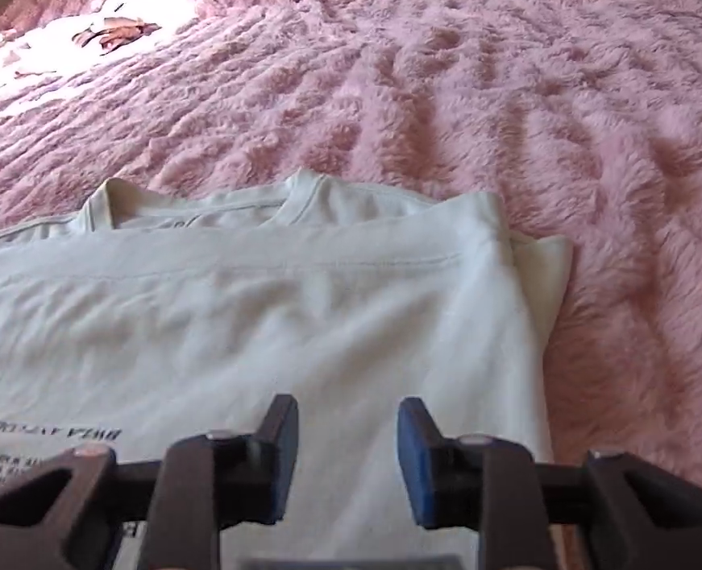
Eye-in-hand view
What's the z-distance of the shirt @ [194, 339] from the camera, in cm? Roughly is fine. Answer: 31 cm or so.
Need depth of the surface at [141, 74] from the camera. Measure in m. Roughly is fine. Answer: It's roughly 0.96 m from the lens.
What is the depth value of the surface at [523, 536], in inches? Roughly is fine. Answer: 3 in or so.
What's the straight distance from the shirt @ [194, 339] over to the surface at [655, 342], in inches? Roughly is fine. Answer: The distance is about 9 in.
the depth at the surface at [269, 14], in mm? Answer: The camera is 1283 mm from the surface at [269, 14].
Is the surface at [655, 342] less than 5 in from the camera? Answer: No.
